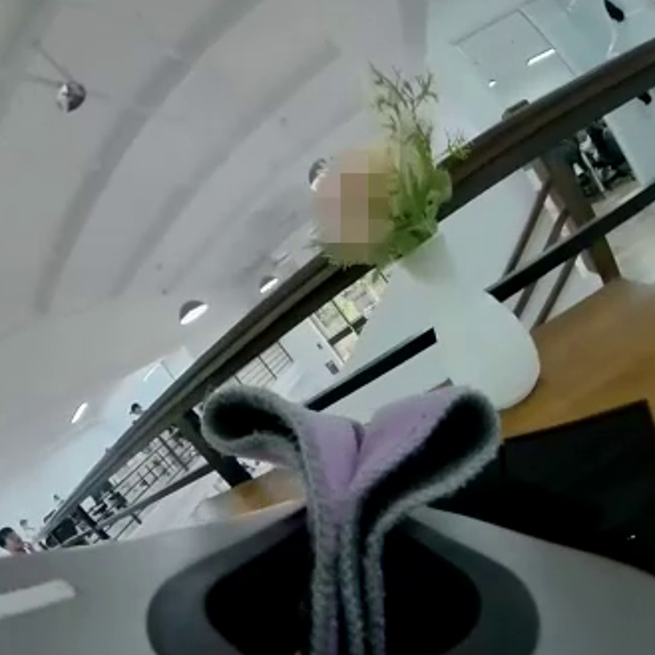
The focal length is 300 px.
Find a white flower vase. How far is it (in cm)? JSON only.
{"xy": [482, 339], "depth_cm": 32.3}
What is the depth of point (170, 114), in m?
2.781
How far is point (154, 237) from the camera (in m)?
4.552
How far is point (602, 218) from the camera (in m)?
0.445
